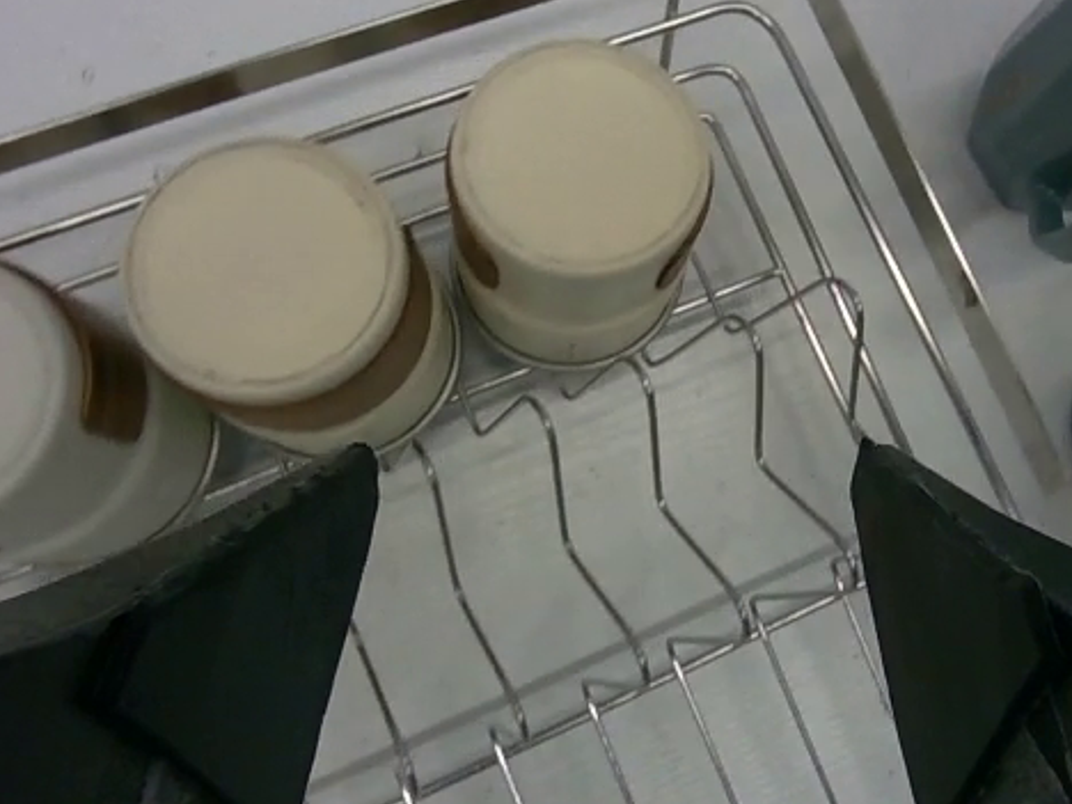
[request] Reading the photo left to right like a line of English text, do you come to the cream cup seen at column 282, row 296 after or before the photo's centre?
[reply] before
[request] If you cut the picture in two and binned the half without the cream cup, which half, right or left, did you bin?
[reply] right
